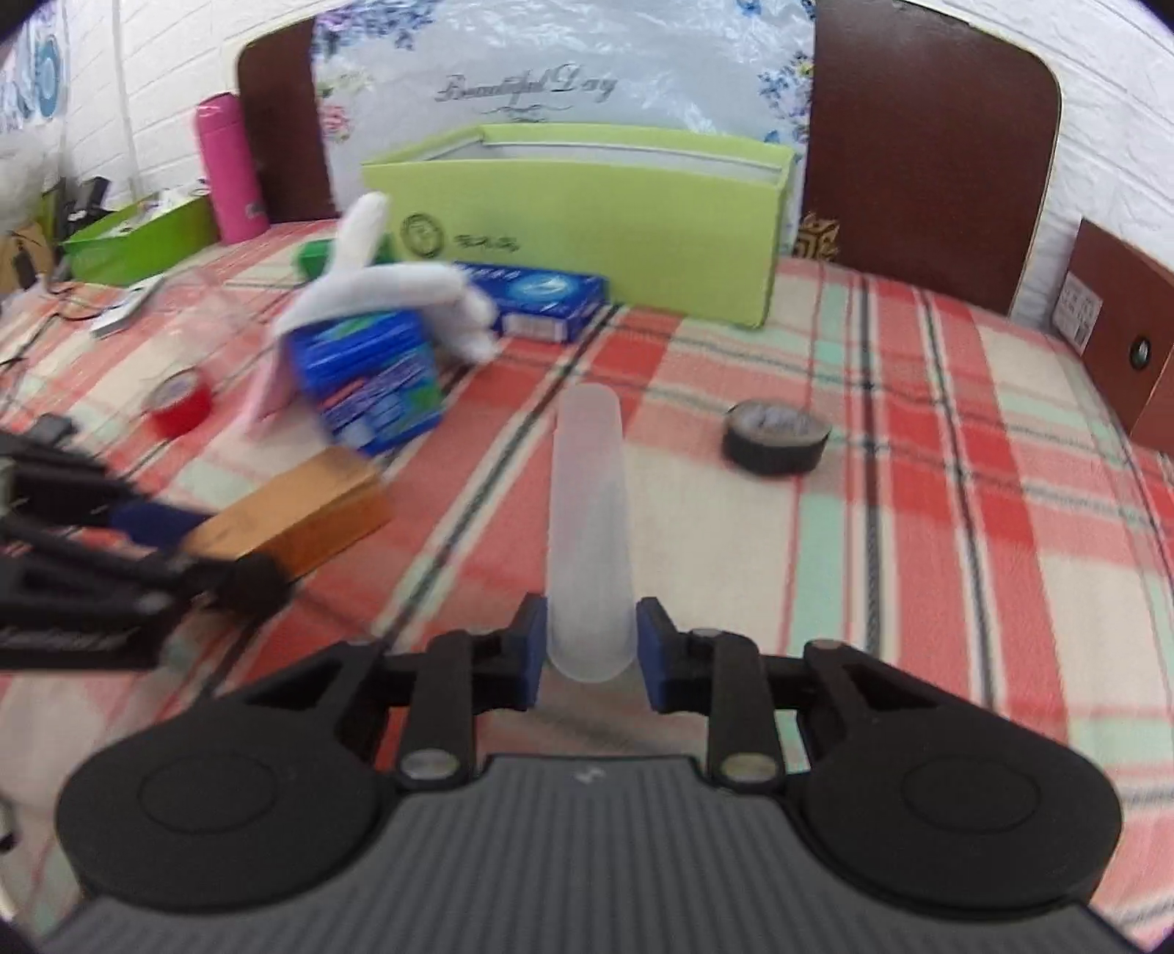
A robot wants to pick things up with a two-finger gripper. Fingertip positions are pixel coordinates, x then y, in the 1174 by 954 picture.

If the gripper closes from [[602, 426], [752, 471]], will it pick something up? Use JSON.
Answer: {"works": false, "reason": "finger_hits_object"}

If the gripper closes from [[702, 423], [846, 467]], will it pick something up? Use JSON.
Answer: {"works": true}

